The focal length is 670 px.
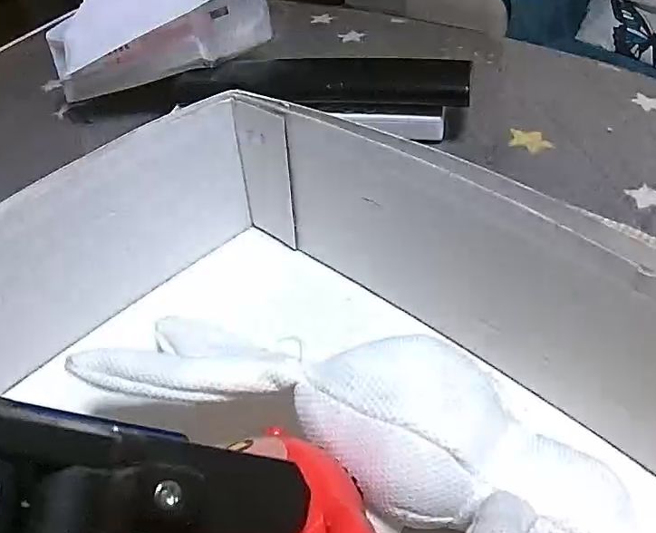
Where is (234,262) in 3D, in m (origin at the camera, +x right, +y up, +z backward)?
(-0.040, 0.002, -0.292)

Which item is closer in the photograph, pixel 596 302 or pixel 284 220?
pixel 596 302

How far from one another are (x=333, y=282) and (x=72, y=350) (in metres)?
0.110

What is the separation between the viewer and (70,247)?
0.803ft

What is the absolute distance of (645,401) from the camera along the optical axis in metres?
0.185

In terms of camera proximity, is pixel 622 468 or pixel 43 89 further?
pixel 43 89

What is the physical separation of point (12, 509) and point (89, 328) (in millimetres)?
206

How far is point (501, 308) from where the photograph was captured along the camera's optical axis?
0.717 feet

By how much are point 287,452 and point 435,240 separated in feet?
0.333

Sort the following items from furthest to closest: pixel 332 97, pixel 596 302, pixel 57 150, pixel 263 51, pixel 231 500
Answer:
1. pixel 263 51
2. pixel 57 150
3. pixel 332 97
4. pixel 596 302
5. pixel 231 500

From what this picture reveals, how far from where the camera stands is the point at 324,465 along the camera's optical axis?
15.6 centimetres

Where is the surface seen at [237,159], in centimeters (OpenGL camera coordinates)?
(-3.8, 4.6, -28.6)

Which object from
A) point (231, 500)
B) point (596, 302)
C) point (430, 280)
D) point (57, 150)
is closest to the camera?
point (231, 500)

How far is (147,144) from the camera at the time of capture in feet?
0.830

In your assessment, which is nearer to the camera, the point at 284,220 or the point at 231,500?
the point at 231,500

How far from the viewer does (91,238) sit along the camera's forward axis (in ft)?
0.823

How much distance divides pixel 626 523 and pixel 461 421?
5.0cm

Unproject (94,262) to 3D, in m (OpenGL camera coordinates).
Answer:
(-0.091, 0.003, -0.255)

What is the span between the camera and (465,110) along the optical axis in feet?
1.281

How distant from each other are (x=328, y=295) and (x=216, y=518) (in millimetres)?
159

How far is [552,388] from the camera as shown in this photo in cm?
21.5

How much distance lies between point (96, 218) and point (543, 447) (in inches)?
7.05

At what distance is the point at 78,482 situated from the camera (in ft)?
0.239
